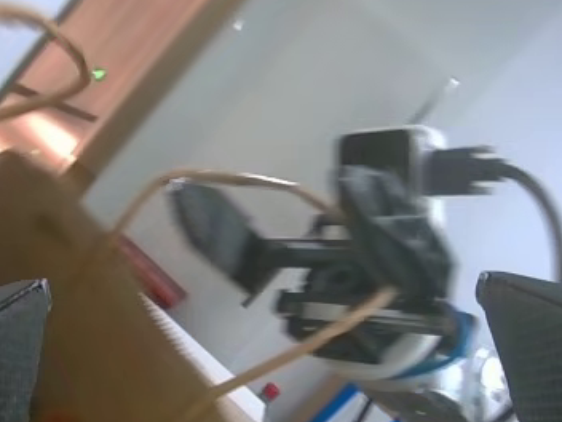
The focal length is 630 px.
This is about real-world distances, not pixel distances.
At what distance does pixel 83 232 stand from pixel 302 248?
0.108 meters

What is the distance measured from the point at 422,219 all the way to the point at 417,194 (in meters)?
0.034

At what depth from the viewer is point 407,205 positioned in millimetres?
261

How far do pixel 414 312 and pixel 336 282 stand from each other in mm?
35

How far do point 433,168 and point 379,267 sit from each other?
0.076m

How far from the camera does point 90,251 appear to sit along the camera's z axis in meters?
0.300

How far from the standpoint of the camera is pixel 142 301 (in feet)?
0.951

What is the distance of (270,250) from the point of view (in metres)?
0.284

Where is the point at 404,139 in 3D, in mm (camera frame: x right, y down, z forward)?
(56, -32, 302)

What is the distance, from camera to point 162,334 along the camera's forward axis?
0.283 metres

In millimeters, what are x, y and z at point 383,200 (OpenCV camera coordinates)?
(38, -4, 241)

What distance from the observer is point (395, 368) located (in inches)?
11.64

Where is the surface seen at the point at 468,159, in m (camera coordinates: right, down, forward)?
(0.083, -0.023, 0.295)

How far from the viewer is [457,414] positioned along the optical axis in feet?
1.119

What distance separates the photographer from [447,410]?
340mm

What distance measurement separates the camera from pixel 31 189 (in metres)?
0.298
